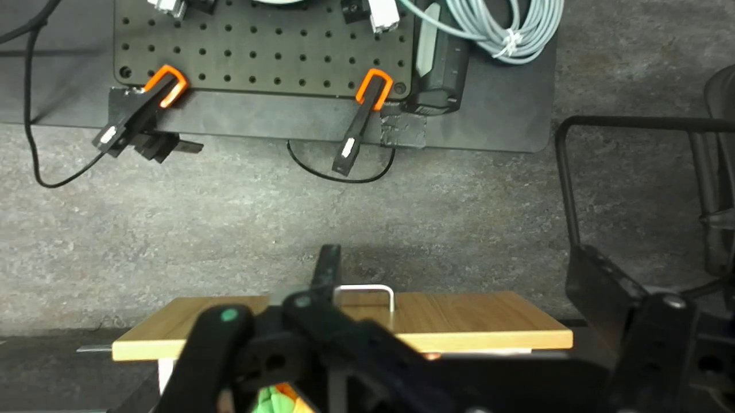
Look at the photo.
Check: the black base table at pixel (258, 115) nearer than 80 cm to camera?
Yes
